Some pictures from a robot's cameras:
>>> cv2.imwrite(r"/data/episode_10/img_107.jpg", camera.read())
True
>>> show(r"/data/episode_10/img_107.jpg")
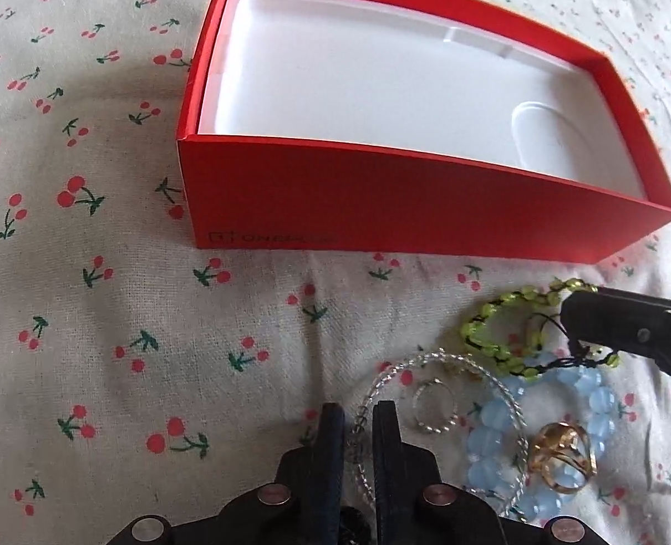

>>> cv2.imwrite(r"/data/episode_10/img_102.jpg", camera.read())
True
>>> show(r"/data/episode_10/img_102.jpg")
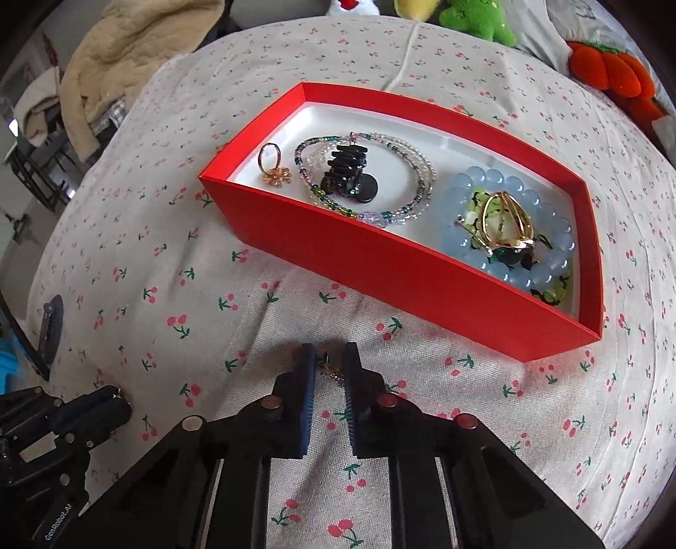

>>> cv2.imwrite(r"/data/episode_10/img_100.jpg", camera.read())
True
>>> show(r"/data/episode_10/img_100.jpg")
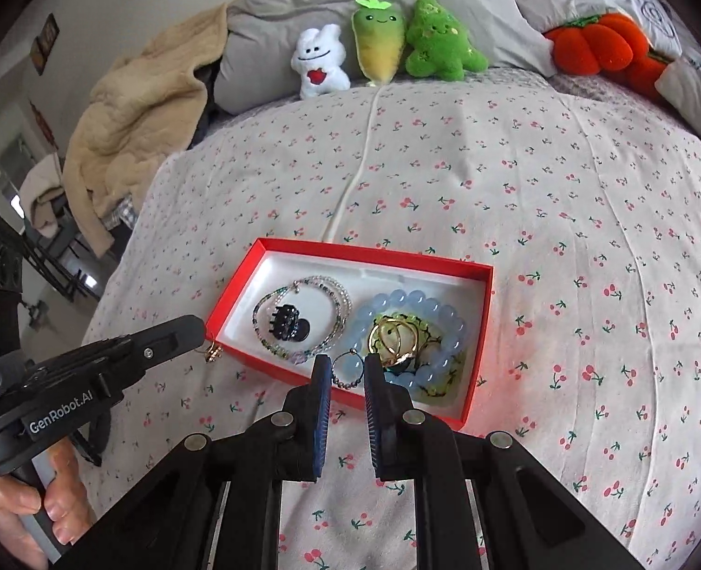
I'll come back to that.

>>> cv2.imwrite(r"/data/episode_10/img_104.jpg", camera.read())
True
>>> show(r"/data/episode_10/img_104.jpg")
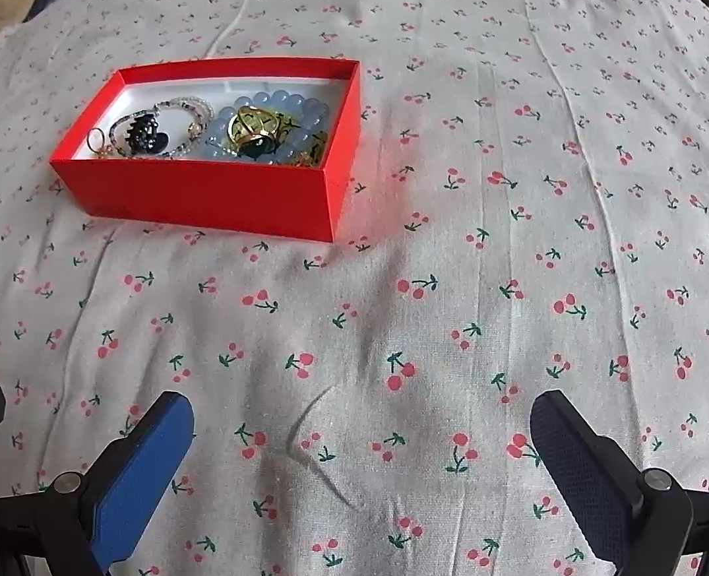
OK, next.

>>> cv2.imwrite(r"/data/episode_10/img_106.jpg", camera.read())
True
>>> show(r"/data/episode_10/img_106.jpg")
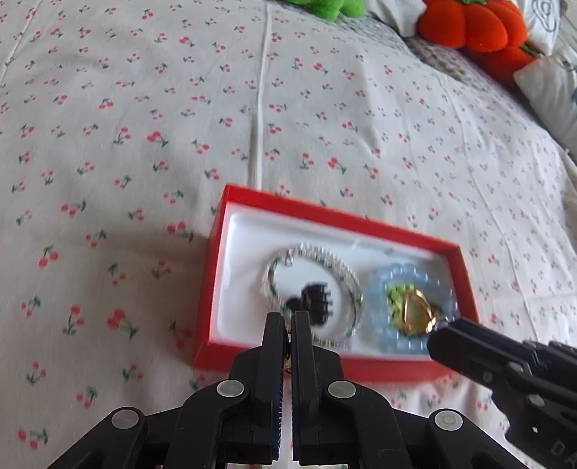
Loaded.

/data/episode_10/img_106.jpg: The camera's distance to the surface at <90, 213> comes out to 7.9 in.
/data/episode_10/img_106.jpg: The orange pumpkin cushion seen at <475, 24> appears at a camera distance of 23.6 in.
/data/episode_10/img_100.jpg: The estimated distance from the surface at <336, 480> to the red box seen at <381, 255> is 6.0 in.
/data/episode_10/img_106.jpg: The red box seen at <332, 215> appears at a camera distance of 8.2 in.
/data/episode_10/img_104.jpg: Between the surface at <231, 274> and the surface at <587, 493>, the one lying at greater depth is the surface at <231, 274>.
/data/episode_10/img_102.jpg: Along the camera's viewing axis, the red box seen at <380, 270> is 3.8 in out.
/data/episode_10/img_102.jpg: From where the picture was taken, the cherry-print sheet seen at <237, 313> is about 5.1 in away.
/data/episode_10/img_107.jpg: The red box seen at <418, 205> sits 4.5 in from the camera.
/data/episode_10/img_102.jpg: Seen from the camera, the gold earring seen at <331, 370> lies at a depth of 4.5 in.
